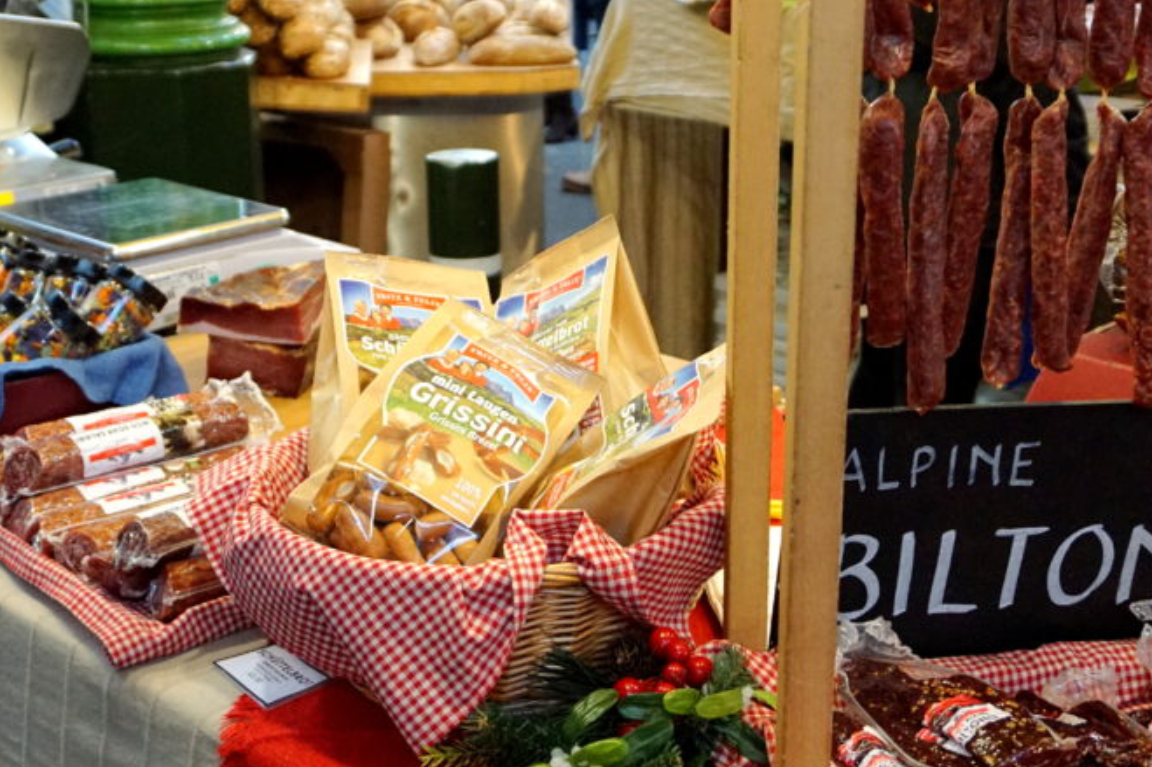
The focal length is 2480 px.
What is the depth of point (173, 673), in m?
2.074
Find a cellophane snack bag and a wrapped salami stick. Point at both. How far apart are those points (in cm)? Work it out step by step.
Cellophane snack bag: at (441, 442), depth ≈ 200.4 cm
Wrapped salami stick: at (137, 434), depth ≈ 236.9 cm
Offset across the image ≈ 32.0 cm
Depth offset = 236.9 - 200.4 = 36.5 cm
Straight-line distance = √(offset across the image² + depth offset²) = √(32.0² + 36.5²) = 48.5 cm
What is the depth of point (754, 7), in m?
1.823
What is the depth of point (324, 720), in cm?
198.4
